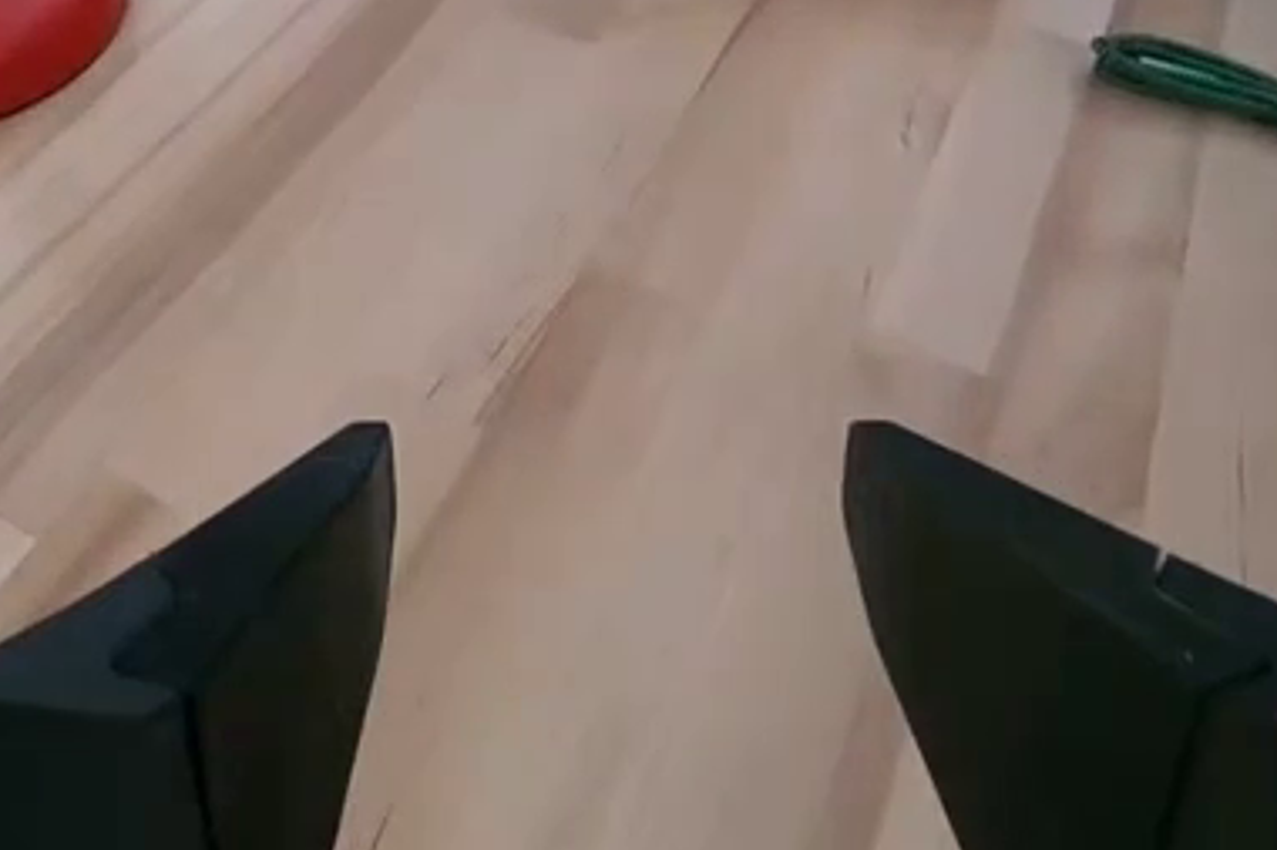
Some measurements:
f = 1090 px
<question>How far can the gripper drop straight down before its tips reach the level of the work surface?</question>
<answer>19.2 cm</answer>
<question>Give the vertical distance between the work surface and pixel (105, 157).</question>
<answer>0.0 cm</answer>
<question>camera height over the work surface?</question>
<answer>29.0 cm</answer>
